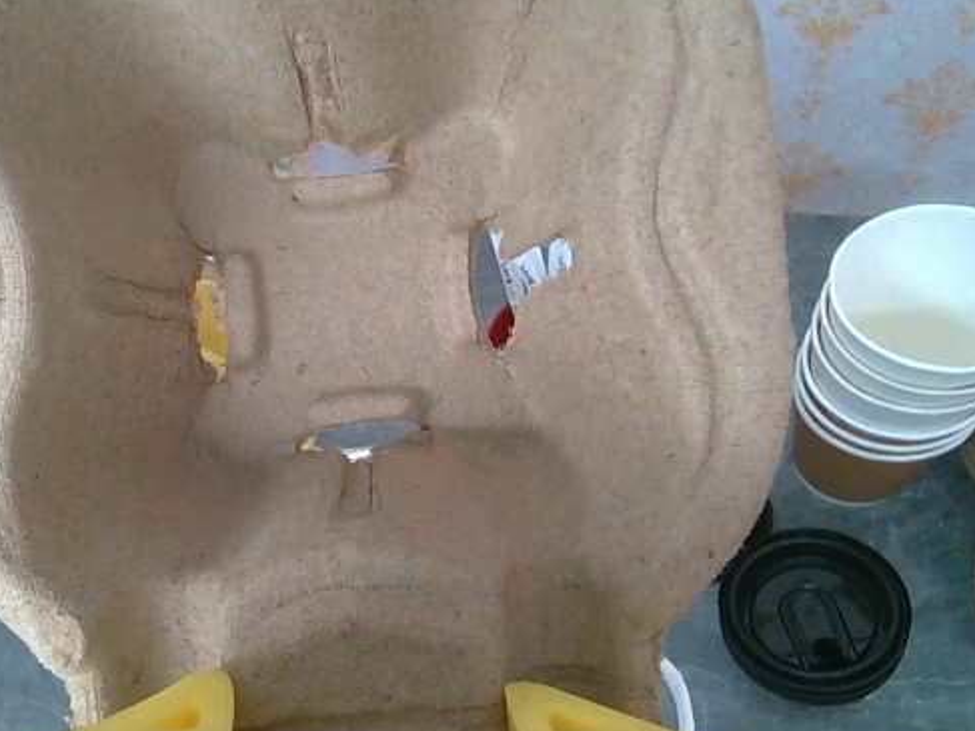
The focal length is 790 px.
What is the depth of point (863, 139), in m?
0.53
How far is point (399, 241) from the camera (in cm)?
12.5
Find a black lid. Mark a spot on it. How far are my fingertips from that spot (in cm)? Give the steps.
Where the fingertips would meet: at (383, 718), depth ≈ 9.3 cm
Black lid: at (815, 609), depth ≈ 42.2 cm
Forward = object depth - fingertip depth = 42.2 - 9.3 = 32.9 cm
Right of the fingertips ≈ 23.6 cm
Down from the fingertips ≈ 6.6 cm
Total distance = sqrt(forward^2 + right^2 + down^2) = sqrt(32.9^2 + 23.6^2 + 6.6^2) = 41.0 cm
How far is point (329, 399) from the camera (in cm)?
12.3
